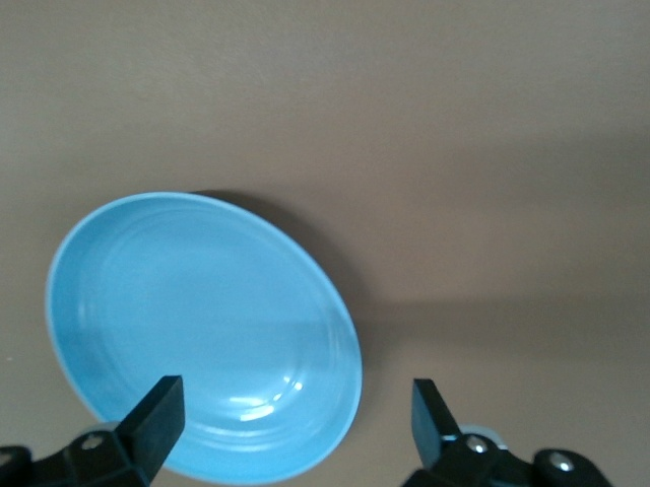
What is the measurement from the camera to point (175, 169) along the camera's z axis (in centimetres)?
22.4

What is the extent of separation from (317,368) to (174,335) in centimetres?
9.8

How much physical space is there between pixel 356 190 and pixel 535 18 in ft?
0.355

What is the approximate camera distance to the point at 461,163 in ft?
0.630

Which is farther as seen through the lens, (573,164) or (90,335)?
(90,335)

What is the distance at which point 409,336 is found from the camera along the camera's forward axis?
9.01 inches

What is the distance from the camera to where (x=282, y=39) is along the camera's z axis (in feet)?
0.622

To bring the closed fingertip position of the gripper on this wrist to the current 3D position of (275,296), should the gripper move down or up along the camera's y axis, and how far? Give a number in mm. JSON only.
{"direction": "up", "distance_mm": 29}

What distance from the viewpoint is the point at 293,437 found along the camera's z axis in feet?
0.864

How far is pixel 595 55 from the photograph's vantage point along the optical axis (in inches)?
6.56

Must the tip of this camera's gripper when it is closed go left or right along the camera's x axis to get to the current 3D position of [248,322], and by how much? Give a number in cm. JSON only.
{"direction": "left", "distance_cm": 3.8}

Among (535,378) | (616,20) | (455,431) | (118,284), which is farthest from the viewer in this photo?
(118,284)

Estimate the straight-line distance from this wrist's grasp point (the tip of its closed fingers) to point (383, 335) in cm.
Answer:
8.1

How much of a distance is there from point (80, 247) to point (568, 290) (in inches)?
10.76

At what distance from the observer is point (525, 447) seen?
238 millimetres

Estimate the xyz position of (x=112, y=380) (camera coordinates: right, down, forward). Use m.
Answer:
(-0.154, 0.097, 0.278)

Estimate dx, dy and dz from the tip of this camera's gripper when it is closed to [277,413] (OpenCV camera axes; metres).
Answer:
(-0.023, 0.053, 0.099)

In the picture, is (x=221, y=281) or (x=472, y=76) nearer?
(x=472, y=76)

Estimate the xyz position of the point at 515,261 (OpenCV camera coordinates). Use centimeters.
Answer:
(9.7, 0.8, 20.2)

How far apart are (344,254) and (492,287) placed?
8.1 cm

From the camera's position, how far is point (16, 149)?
0.793 feet

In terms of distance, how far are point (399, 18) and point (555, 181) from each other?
0.105 metres

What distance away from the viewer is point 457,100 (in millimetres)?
183

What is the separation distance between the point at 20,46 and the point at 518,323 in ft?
1.035

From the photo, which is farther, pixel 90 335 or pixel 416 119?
pixel 90 335

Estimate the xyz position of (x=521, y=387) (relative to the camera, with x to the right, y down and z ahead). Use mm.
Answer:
(112, 82, 225)

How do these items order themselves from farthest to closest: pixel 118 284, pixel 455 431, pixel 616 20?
pixel 118 284 > pixel 616 20 > pixel 455 431
